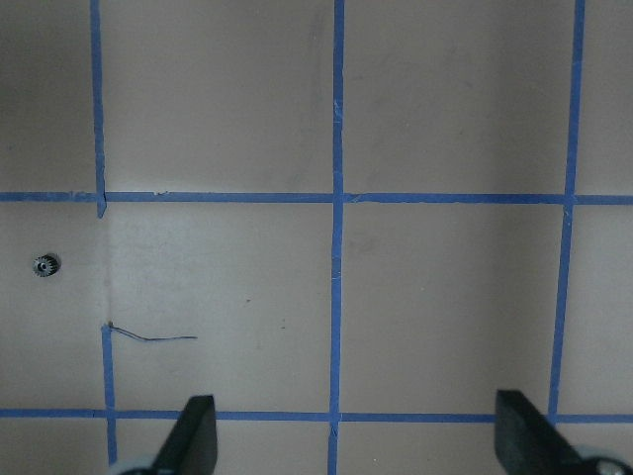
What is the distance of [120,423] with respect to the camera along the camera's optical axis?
508 millimetres

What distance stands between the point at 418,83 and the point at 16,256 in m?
0.457

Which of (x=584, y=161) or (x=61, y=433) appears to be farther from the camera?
(x=61, y=433)

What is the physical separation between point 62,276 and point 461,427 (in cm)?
46.1

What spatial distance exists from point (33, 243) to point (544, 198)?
1.760ft

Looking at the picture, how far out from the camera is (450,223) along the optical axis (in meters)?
0.478

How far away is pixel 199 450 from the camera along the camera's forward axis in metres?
0.126

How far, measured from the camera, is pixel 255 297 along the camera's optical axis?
490 mm

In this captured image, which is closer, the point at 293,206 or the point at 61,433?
the point at 293,206

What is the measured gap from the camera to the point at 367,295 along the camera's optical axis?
48.8cm

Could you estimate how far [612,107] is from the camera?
462 mm

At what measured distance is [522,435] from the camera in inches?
4.92

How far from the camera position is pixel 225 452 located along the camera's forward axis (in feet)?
1.678

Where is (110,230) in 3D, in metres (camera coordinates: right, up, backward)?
(-0.218, 0.008, -0.482)

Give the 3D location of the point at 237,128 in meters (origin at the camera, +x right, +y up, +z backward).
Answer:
(-0.082, 0.111, -0.468)

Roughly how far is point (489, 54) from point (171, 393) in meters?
0.485

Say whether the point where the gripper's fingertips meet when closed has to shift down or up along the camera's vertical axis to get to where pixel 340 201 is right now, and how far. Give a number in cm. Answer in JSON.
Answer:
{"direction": "up", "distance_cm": 9.5}

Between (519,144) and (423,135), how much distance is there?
0.322 ft

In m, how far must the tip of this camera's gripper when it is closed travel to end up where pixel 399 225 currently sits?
0.334

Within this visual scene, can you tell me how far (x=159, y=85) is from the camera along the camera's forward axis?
1.521 feet

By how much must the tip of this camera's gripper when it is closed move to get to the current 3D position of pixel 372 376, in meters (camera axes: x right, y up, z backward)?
(0.046, -0.093, -0.339)

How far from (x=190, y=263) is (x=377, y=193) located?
8.24 inches

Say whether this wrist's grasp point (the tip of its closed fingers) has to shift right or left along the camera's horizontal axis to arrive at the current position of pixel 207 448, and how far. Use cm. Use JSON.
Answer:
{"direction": "left", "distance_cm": 4.4}

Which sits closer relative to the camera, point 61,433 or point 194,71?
point 194,71

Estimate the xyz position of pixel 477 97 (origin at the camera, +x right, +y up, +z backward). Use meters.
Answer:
(0.159, 0.141, -0.462)
